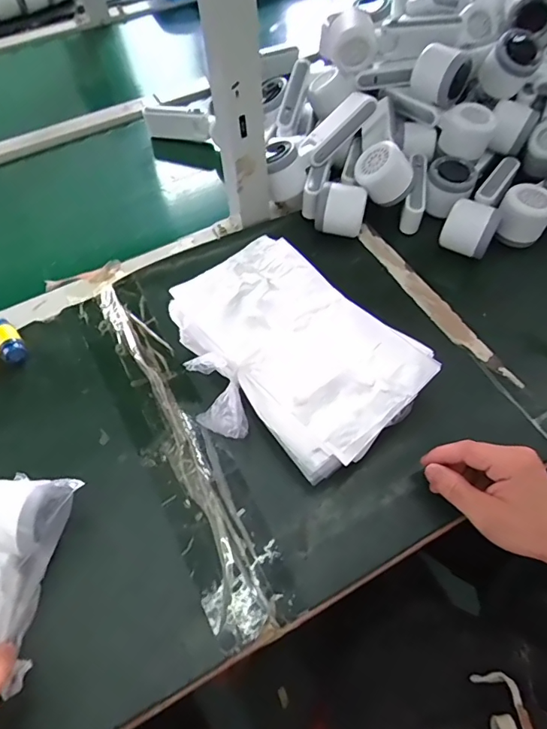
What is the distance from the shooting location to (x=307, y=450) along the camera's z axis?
413 millimetres

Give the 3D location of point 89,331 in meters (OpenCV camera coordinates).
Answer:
(-0.206, -0.038, 0.539)

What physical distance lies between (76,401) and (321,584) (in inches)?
11.79

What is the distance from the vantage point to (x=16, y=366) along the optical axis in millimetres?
514

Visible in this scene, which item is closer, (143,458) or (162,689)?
(162,689)

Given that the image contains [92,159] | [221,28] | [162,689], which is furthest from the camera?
[92,159]

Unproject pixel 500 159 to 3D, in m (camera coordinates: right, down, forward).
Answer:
(0.298, -0.269, 0.630)

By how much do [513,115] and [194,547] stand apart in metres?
0.62

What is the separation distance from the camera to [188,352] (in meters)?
0.51

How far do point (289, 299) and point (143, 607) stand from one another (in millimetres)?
305

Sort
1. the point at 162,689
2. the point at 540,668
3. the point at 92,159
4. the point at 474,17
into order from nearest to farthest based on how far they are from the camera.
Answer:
the point at 162,689 → the point at 540,668 → the point at 474,17 → the point at 92,159

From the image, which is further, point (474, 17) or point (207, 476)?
point (474, 17)

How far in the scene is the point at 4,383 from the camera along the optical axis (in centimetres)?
50.6

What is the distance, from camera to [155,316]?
531 mm

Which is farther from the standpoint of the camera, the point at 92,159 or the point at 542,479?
the point at 92,159

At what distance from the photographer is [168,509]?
42.9 cm

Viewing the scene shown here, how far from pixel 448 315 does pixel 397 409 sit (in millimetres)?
161

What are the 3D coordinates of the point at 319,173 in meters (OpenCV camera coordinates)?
(0.058, -0.241, 0.606)

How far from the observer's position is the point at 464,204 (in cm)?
55.1

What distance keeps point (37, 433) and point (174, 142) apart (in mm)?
488

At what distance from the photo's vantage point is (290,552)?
0.41 metres

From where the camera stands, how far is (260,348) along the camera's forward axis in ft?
1.47

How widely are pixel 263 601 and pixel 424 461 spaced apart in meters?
0.18
